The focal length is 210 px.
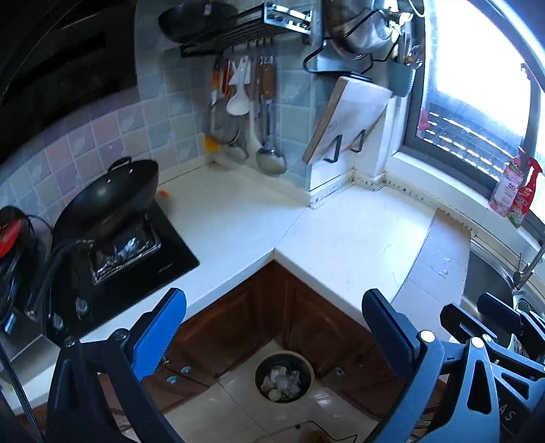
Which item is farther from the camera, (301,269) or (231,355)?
(231,355)

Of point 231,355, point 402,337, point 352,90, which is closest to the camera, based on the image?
point 402,337

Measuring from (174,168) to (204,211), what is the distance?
32.0 cm

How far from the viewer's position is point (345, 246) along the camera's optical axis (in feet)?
1.541

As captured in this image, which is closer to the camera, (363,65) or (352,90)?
(352,90)

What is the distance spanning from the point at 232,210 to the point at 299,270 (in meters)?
0.266

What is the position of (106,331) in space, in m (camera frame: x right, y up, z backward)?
(-0.335, -0.204, -0.293)

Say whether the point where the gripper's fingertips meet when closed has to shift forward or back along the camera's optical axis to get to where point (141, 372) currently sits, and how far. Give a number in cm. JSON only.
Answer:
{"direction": "back", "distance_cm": 7.3}

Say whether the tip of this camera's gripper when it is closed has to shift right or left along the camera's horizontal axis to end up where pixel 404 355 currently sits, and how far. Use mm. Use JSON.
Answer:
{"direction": "right", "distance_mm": 53}

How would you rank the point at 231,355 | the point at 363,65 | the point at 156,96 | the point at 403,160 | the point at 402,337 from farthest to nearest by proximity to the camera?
1. the point at 231,355
2. the point at 403,160
3. the point at 156,96
4. the point at 363,65
5. the point at 402,337

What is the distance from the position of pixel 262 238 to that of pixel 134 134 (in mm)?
588

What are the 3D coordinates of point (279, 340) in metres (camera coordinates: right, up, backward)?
(0.038, -0.523, -0.907)

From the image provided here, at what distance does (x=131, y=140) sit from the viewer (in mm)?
572

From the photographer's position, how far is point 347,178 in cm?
68.0

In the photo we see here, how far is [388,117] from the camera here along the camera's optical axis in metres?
0.527

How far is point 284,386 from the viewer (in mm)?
686

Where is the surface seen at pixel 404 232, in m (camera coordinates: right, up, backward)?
(0.371, -0.005, -0.500)

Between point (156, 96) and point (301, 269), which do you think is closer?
point (301, 269)

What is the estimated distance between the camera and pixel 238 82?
48.1cm

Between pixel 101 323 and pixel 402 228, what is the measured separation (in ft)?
2.581

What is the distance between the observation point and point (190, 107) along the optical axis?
664mm

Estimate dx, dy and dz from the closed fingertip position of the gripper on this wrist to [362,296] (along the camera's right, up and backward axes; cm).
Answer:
(17.7, -9.2, -23.6)

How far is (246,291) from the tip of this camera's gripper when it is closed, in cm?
41.6

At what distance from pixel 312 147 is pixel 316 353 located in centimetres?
63.6

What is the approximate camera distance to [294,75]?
0.406 m

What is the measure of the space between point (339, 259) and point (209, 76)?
0.791 m

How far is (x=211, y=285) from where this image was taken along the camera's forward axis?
0.399 metres
